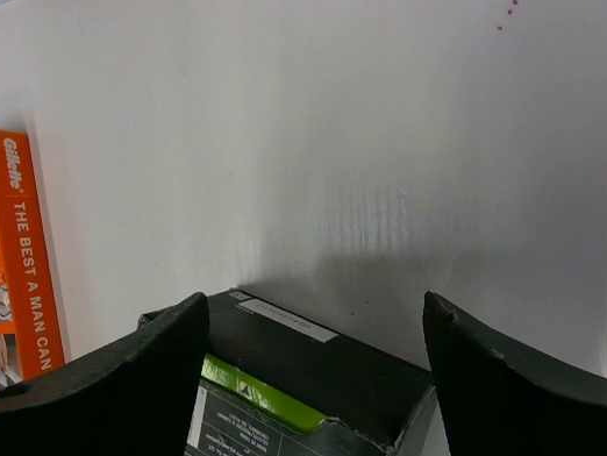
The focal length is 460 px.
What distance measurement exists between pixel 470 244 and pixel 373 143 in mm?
50

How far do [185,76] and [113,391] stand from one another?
6.40 inches

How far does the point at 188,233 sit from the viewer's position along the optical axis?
0.214m

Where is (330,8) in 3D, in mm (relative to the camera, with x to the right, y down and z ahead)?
(10, -82, 172)

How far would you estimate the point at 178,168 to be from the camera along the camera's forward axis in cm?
21.6

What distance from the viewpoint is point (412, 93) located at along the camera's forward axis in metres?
0.158

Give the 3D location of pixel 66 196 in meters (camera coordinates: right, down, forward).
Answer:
(-0.133, -0.018, 0.260)

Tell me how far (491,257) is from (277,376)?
0.079 metres

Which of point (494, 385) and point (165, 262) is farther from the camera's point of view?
point (165, 262)

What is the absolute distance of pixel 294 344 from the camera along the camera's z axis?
157mm

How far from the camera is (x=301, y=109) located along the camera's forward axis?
0.181 meters

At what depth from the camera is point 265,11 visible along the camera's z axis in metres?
0.187

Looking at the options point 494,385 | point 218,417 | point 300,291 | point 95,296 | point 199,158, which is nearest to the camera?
point 494,385

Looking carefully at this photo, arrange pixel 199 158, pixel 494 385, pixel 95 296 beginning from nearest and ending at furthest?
pixel 494 385
pixel 199 158
pixel 95 296

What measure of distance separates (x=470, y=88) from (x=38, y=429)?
0.477ft

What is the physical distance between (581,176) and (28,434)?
14.7 cm

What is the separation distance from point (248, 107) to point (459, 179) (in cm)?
9.3

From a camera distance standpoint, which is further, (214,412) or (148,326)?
(214,412)

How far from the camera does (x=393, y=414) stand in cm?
12.6

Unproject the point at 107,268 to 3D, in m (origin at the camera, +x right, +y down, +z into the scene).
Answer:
(-0.105, 0.022, 0.245)

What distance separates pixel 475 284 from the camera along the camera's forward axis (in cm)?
15.1

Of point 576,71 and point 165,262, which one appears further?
point 165,262

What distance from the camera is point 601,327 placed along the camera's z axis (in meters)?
0.132
